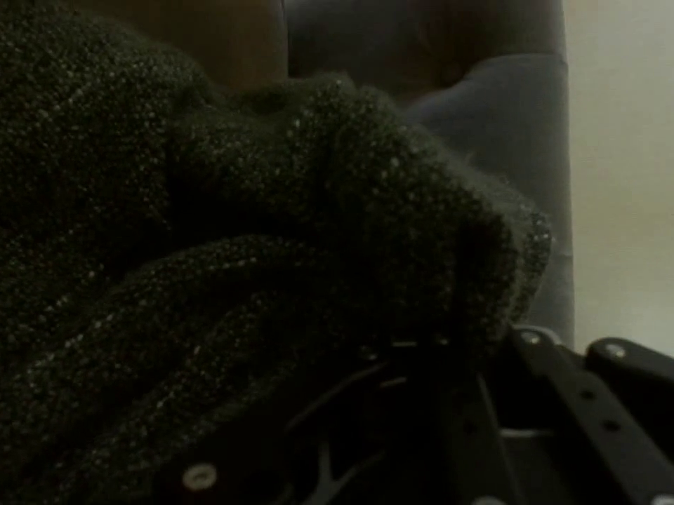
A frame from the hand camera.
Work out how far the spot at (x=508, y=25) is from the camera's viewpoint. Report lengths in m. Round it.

0.42 m.

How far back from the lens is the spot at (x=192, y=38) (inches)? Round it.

17 in.

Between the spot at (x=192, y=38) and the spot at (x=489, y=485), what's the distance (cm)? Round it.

44 cm.

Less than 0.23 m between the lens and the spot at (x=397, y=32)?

No.

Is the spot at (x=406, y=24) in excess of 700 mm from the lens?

No.

